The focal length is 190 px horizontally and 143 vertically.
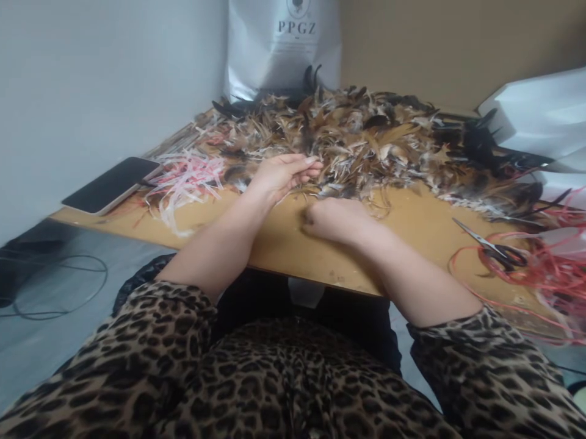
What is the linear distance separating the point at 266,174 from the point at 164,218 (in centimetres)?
20.8

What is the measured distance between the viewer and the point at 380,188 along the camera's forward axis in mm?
404

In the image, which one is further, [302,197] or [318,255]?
[302,197]

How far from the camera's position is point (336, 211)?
25.6 cm

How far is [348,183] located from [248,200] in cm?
22.3

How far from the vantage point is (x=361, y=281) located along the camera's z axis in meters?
0.290

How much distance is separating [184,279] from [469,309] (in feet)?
1.030

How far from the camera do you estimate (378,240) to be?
22.7cm

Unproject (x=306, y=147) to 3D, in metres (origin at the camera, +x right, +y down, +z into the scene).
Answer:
(0.020, -0.146, 0.291)

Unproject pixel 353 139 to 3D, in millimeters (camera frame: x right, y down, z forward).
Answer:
(111, -197, 353)

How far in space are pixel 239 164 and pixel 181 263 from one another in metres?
0.268

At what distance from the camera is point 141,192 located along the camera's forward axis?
345 mm

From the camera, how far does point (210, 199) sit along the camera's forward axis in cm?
35.9

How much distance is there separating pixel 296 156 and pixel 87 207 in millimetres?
380

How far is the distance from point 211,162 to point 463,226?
1.703 ft

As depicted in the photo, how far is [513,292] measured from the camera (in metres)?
0.303

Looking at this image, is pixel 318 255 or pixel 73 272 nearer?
pixel 318 255

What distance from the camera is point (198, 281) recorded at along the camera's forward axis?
0.769ft

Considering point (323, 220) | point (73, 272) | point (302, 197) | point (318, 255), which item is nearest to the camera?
point (323, 220)

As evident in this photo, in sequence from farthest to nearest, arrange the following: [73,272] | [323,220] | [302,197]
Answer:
[73,272], [302,197], [323,220]

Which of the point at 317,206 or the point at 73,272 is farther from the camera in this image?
the point at 73,272

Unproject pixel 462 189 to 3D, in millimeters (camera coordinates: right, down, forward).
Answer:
(335, -78, 380)

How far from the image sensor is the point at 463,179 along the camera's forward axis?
376mm
